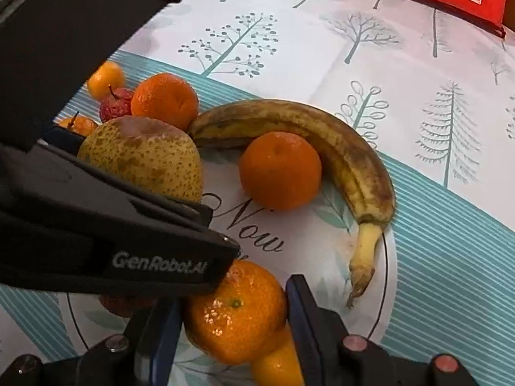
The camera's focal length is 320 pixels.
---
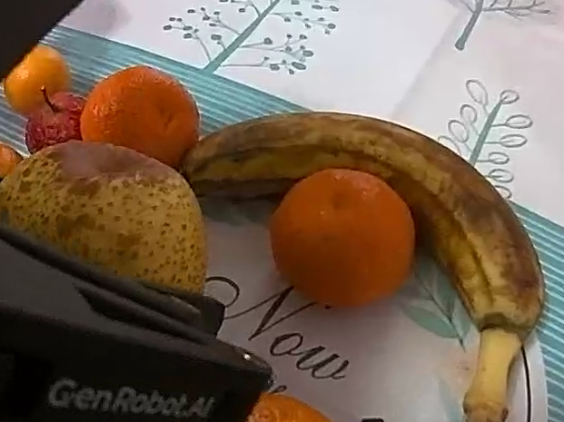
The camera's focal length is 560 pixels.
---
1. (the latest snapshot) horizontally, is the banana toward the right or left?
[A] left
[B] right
B
